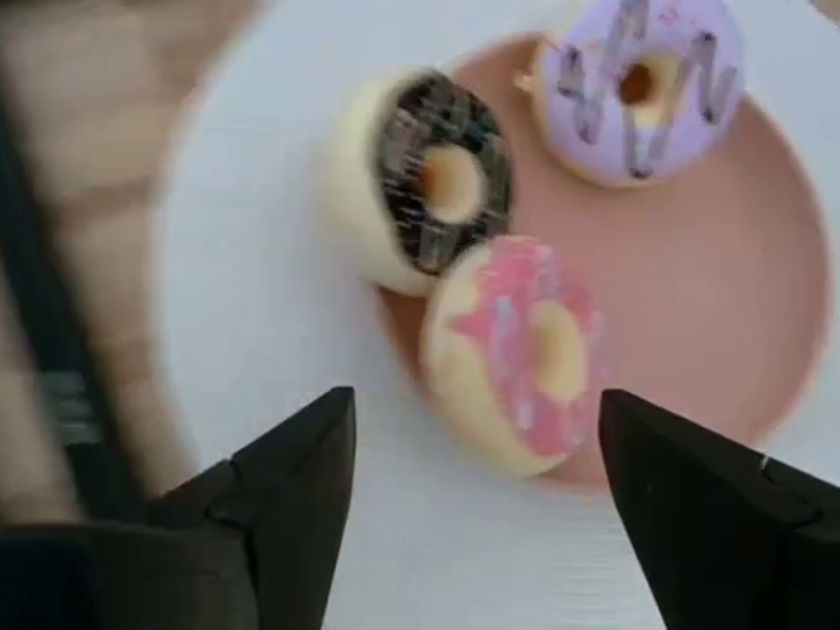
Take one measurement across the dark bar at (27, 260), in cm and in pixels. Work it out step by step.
Actual size ≈ 2.0 cm
Edges: (4, 269), (53, 251)
Size in the image = √((53 − 4)² + (269 − 251)²) = 52 px
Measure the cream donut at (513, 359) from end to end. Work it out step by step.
Actual size ≈ 7.6 cm
Edges: (445, 275), (588, 436)
Size in the image = √((588 − 445)² + (436 − 275)²) = 215 px
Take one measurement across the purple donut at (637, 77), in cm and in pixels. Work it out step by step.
Actual size ≈ 8.4 cm
Edges: (534, 93), (741, 93)
Size in the image = 741 − 534 = 207 px
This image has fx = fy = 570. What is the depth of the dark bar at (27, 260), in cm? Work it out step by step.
Distance = focal length × actual size ÷ size in the image = 570 × 2.0 ÷ 52 = 21.9 cm
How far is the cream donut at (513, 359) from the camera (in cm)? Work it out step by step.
Distance = focal length × actual size ÷ size in the image = 570 × 7.6 ÷ 215 = 20.1 cm
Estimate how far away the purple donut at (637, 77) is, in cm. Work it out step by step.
Distance = focal length × actual size ÷ size in the image = 570 × 8.4 ÷ 207 = 23.1 cm
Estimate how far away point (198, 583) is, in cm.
4.9
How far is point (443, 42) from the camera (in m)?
0.269
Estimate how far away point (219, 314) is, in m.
0.237
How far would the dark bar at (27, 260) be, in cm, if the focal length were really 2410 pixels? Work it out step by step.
Distance = focal length × actual size ÷ size in the image = 2410 × 2.0 ÷ 52 = 92.7 cm
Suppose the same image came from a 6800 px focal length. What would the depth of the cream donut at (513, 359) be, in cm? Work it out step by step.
Distance = focal length × actual size ÷ size in the image = 6800 × 7.6 ÷ 215 = 240.4 cm
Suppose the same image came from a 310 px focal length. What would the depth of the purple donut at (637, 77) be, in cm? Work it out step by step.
Distance = focal length × actual size ÷ size in the image = 310 × 8.4 ÷ 207 = 12.6 cm
